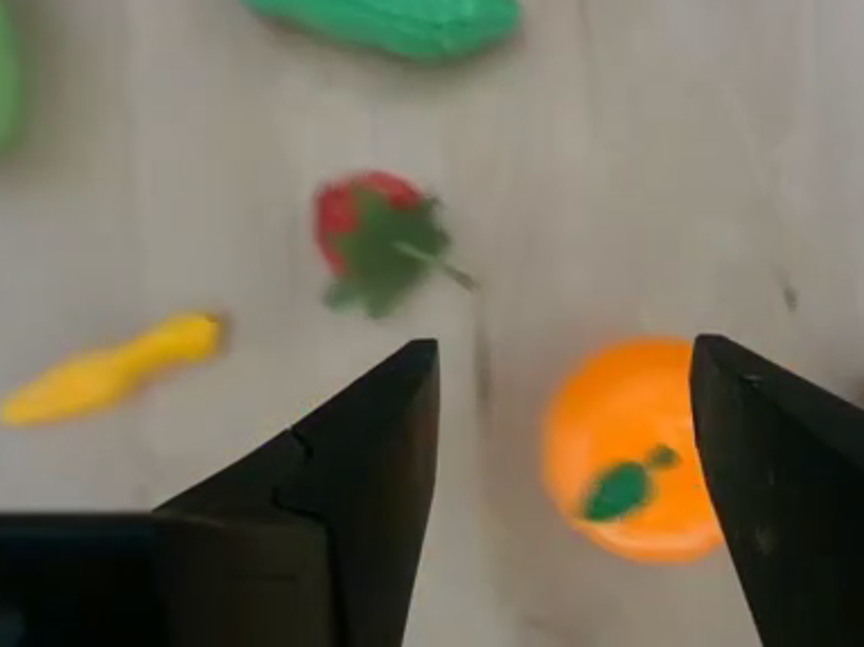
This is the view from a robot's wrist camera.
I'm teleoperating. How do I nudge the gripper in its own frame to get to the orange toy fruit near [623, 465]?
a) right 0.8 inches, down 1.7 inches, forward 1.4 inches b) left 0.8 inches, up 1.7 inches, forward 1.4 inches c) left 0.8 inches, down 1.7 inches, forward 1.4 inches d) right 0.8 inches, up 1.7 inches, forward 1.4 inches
a)
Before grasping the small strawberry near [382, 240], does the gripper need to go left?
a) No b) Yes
b)
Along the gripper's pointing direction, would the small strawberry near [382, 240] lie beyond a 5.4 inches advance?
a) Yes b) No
b)
